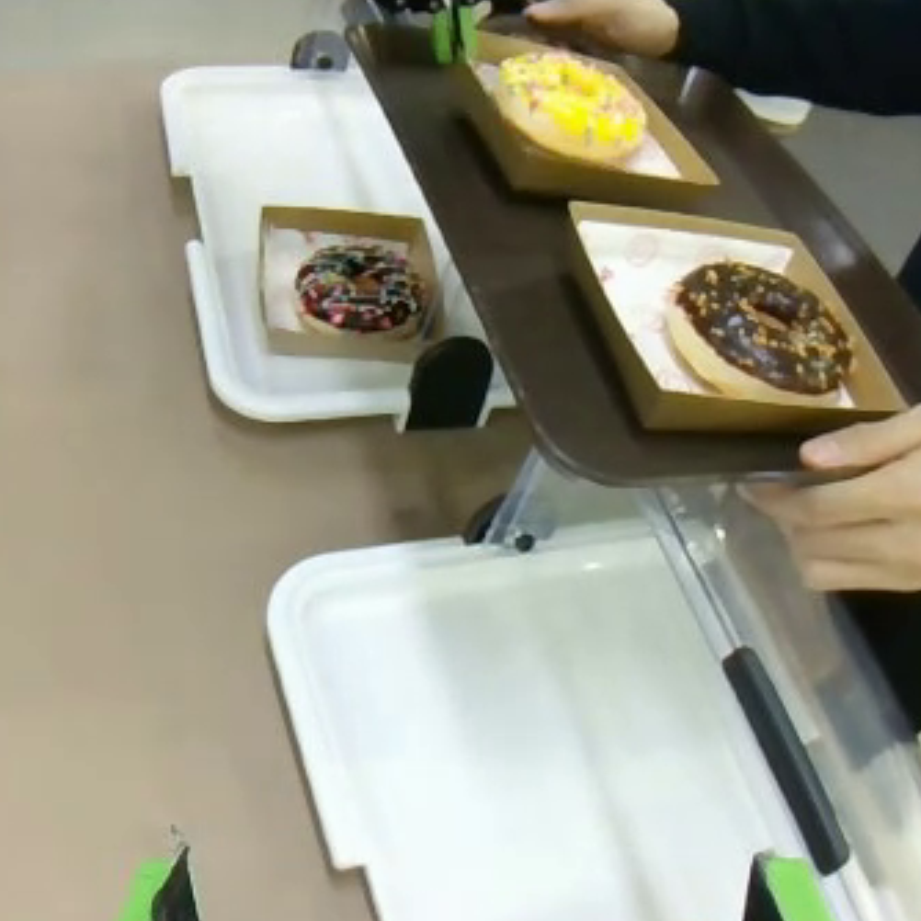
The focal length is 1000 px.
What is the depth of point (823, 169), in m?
3.027
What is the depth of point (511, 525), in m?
0.568
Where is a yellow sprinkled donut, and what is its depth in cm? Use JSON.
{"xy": [563, 100], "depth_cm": 50.5}
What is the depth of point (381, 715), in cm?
54.6
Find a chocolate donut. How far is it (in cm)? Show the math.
Pixel: (354, 285)
Opposite edges: (295, 285), (425, 293)
Span in the image = sqrt((425 - 295)^2 + (293 - 285)^2) = 130 px
True span: about 9.3 cm
Distance = focal length * true span / span in the image = 1000 * 9.3 / 130 = 71.5 cm
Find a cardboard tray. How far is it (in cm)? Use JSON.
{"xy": [533, 169], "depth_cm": 48.6}
